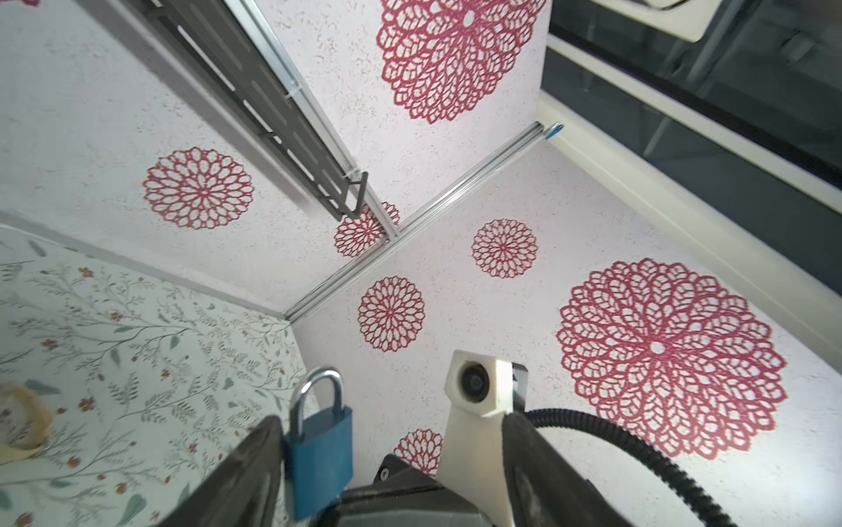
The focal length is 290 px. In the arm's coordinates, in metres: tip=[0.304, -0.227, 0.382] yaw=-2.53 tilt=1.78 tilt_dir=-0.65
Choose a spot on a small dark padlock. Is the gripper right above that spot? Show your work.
Small dark padlock: pixel (317, 445)
Spot straight below the gripper: (348, 464)
Offset right in the image ≈ -0.013 m
Offset up in the image ≈ -0.004 m
Image right, in the arm's axes = (cos(yaw), sin(yaw)) = (cos(-2.53), sin(-2.53)) = (-0.819, -0.574)
Image up, in the arm's axes = (-sin(yaw), cos(yaw)) = (0.574, -0.819)
Move = offset right · image right + offset up · image up = -0.013 · (-0.819, -0.574) + (-0.004) · (0.574, -0.819) = (0.008, 0.011) m
New position = tip + move = (0.304, -0.227) + (0.008, 0.011) = (0.312, -0.216) m
Distance to move = √(0.008² + 0.011²) = 0.014 m
Lined up (within 0.02 m)? 0.014 < 0.02, so yes
